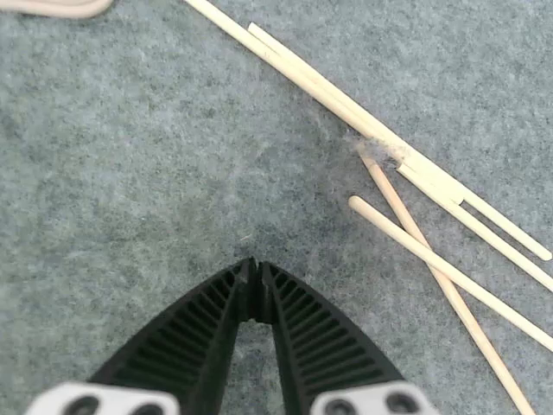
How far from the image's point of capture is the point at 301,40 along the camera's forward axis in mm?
193

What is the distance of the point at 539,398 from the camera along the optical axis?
19.4 cm

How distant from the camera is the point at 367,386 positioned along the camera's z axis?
0.255 feet

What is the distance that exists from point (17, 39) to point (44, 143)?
4.4 cm

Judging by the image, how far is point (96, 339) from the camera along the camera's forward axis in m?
0.14

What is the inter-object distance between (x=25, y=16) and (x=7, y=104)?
0.04 metres

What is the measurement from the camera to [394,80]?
0.21 metres

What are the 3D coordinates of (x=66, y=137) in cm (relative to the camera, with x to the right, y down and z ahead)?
(-8.3, -2.7, 14.8)

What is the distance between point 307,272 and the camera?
0.17m

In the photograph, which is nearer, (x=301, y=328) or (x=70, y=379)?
(x=301, y=328)

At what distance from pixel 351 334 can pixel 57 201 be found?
0.12 meters

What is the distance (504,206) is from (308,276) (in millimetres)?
123

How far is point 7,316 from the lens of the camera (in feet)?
0.42

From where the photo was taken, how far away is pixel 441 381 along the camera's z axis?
178mm

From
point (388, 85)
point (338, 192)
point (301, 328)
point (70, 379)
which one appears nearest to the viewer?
point (301, 328)

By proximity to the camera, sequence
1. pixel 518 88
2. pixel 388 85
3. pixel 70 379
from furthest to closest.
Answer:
pixel 518 88 → pixel 388 85 → pixel 70 379

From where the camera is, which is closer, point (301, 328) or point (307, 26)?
point (301, 328)

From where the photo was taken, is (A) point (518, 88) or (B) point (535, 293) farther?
(A) point (518, 88)

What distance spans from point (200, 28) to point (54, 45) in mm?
60

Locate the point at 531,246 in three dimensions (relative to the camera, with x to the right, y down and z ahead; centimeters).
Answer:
(13.3, 2.1, 21.1)

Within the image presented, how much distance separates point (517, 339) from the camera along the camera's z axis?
0.648 ft

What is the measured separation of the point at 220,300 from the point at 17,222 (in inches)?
3.21

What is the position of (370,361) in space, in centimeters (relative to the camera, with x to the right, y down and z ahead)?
(1.9, 3.4, 8.6)
